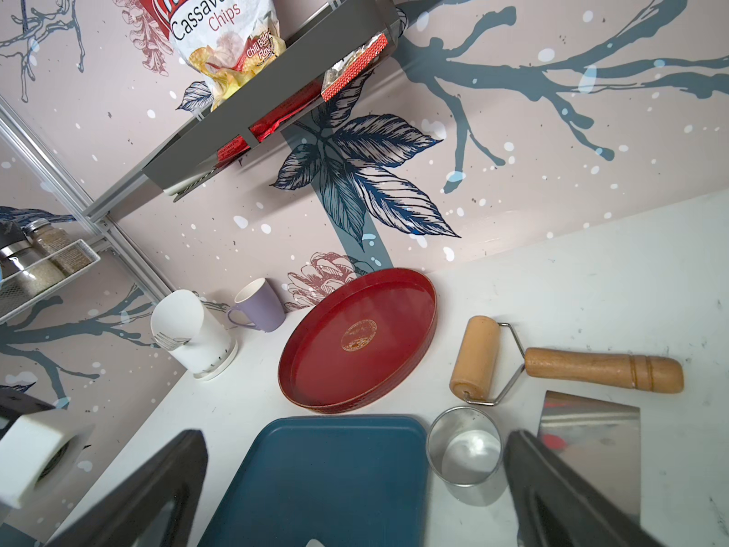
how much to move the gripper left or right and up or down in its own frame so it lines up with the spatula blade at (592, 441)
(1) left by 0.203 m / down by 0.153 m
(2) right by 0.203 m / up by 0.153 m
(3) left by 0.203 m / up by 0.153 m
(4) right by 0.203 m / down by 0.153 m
4
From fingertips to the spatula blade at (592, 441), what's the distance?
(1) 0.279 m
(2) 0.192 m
1
